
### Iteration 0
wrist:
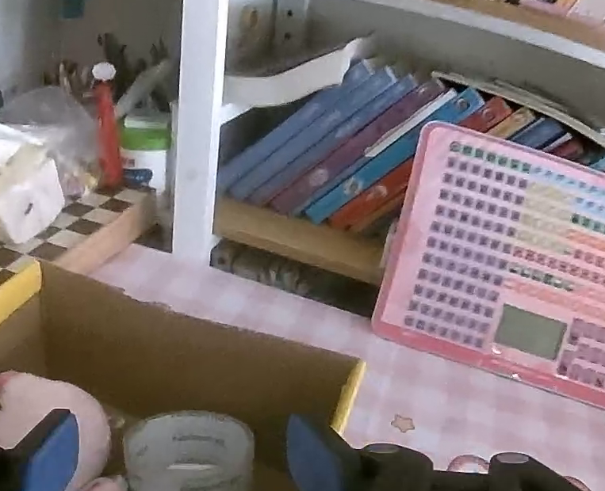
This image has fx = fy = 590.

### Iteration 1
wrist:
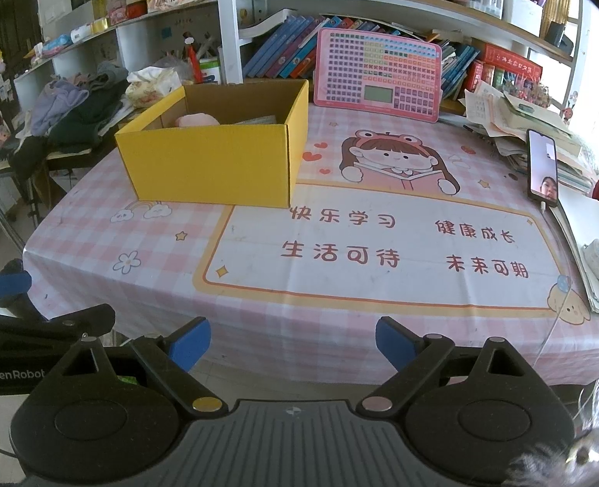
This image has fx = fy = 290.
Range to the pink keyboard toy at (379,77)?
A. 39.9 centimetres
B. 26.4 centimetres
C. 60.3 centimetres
C

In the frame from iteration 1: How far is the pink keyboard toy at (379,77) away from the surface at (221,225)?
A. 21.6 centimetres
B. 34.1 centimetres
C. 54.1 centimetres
C

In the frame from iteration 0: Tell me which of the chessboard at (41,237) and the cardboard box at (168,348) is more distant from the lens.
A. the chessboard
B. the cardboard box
A

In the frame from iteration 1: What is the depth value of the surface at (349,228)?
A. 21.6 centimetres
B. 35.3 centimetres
B

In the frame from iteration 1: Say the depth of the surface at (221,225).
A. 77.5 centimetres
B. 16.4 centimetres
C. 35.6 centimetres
C

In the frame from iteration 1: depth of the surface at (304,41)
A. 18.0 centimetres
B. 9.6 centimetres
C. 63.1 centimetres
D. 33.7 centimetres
C

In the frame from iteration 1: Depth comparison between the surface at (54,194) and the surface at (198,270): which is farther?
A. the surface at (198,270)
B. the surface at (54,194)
B

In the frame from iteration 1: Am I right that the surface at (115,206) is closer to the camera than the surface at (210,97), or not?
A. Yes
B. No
A

